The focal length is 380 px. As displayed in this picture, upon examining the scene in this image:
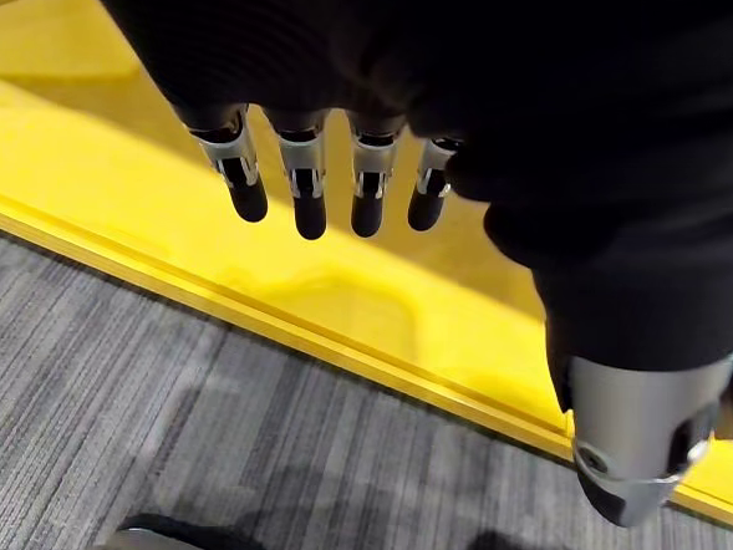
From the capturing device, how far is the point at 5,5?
0.442 m

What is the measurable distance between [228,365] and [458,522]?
1.323 feet

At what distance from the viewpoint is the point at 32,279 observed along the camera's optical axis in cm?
52.6

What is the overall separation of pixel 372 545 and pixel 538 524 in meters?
0.268

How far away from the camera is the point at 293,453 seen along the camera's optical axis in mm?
522

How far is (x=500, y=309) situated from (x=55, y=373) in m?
0.561

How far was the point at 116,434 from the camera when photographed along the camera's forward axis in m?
0.481

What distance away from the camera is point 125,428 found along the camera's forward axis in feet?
1.595

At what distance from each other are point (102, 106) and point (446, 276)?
0.427 metres

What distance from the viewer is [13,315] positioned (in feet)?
1.652

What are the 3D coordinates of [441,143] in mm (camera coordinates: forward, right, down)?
(108, 21, -38)

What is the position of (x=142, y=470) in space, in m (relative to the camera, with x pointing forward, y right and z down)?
(0.473, -0.272, 0.239)

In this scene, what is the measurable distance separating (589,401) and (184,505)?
533 millimetres

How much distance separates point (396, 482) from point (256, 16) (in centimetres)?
59.0

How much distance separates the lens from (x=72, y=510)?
1.449 feet

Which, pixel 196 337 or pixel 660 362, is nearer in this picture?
pixel 660 362

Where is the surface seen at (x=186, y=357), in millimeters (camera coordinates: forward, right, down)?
(536, -250, 115)

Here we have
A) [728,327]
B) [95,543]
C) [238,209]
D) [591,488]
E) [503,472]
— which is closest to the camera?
[728,327]

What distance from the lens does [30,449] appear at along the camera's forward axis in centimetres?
45.4

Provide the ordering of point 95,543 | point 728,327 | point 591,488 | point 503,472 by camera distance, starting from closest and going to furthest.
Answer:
point 728,327 < point 591,488 < point 95,543 < point 503,472

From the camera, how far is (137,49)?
77 mm

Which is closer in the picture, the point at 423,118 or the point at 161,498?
the point at 423,118

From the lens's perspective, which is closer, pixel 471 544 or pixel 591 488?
pixel 591 488
